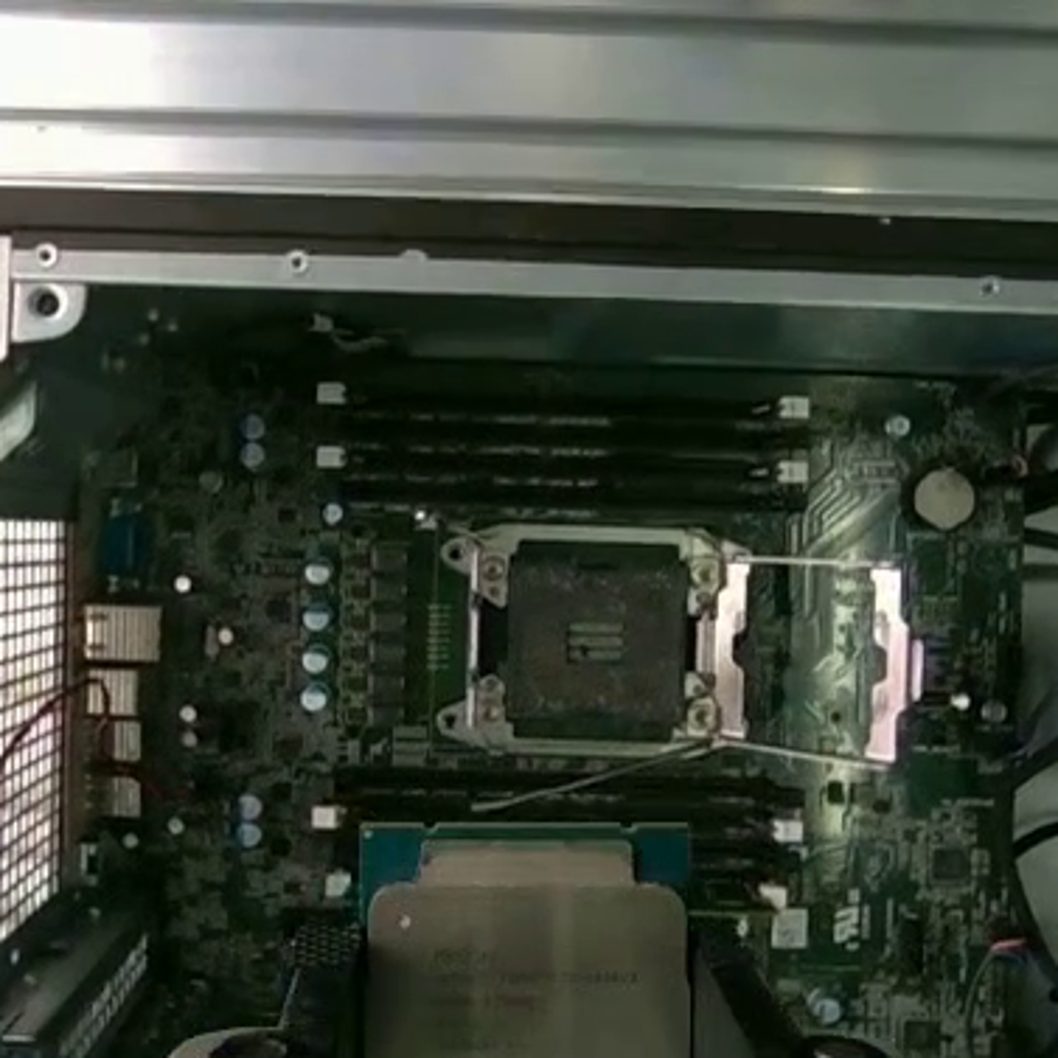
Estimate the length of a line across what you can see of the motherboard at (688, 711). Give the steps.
True size ≈ 28.9 cm
Edges: (139, 673), (1015, 735)
Size in the image = √((1015 − 139)² + (735 − 673)²) = 878 px
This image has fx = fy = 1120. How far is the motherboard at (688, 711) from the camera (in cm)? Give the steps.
Depth = focal length × true size ÷ size in the image = 1120 × 28.9 ÷ 878 = 36.9 cm
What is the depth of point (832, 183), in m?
0.39
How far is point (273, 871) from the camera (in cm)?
36.8
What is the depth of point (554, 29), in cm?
39.2
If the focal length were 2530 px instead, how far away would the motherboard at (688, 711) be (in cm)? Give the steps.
Depth = focal length × true size ÷ size in the image = 2530 × 28.9 ÷ 878 = 83.3 cm
